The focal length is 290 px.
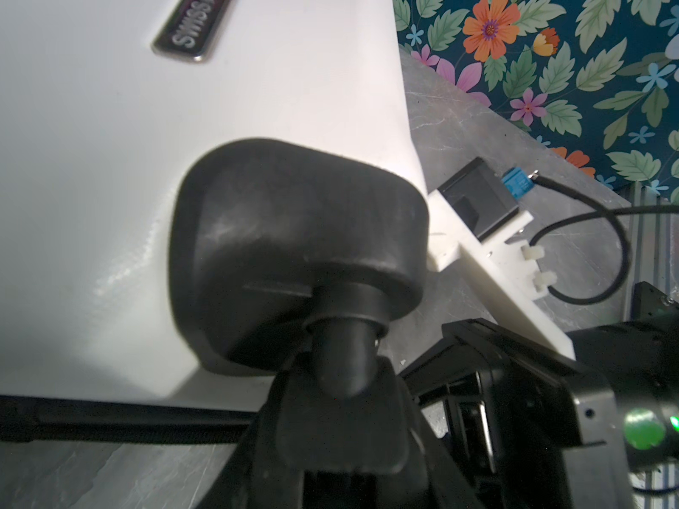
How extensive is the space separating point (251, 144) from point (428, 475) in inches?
3.44

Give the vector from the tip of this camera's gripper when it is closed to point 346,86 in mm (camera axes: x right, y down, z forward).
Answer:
(1, -105, 4)

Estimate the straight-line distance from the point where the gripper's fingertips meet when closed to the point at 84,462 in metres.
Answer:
0.244

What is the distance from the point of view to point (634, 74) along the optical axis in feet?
1.360

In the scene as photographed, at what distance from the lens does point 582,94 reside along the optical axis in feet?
1.510

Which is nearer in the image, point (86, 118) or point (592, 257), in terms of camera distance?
point (86, 118)

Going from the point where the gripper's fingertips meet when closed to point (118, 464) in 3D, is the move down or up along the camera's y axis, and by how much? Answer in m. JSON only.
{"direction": "down", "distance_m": 0.098}

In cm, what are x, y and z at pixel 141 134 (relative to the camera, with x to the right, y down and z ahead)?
(-5.5, -3.2, 8.1)

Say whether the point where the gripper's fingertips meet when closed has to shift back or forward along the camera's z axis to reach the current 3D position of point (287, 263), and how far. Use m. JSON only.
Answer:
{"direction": "back", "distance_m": 0.022}

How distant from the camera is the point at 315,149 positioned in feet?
0.268

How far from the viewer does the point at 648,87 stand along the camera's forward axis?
0.415 meters

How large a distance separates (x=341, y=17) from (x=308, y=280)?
9.9cm

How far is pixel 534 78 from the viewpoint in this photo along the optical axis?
18.94 inches

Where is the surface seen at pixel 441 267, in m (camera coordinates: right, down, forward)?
(0.043, 0.005, 0.119)

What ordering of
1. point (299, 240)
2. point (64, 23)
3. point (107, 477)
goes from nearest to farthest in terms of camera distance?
point (299, 240), point (64, 23), point (107, 477)

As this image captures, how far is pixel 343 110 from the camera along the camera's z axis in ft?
0.303

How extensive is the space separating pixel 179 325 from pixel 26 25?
0.328ft

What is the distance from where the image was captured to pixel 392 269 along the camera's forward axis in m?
0.072

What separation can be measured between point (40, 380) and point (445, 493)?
0.376 ft

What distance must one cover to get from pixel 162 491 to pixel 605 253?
0.591 meters

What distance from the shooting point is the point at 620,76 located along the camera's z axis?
423 mm

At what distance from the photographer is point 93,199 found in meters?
0.076

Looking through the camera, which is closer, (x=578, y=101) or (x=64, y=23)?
(x=64, y=23)

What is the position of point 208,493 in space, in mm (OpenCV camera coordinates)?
(-28, 49, 62)

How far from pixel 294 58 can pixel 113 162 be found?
65 millimetres

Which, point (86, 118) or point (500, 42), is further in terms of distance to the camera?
point (500, 42)

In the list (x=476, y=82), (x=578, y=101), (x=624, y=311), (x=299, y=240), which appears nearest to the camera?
(x=299, y=240)
